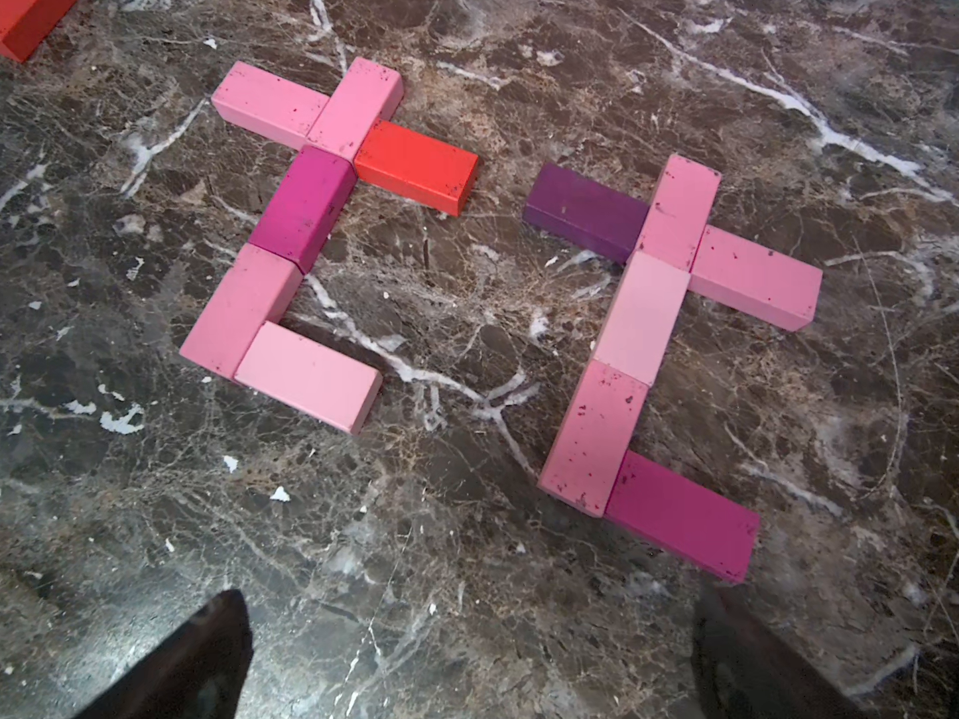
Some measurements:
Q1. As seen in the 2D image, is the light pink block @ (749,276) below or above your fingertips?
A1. Above.

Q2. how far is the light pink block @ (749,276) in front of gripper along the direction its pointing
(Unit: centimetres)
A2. 15.3 cm.

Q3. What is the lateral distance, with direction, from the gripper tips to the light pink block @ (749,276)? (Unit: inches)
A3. Right: 5.4 in.

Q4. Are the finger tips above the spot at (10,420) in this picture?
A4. No.

